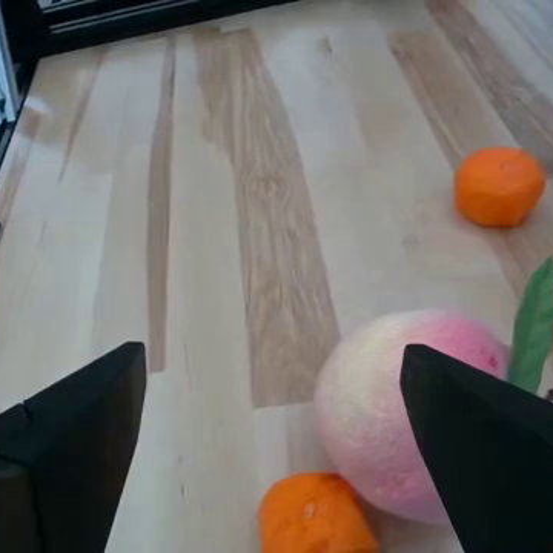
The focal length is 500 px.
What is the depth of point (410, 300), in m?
0.252
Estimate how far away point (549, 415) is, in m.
0.072
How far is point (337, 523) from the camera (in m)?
0.169
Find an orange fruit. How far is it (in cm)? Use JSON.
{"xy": [498, 175], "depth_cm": 25.3}
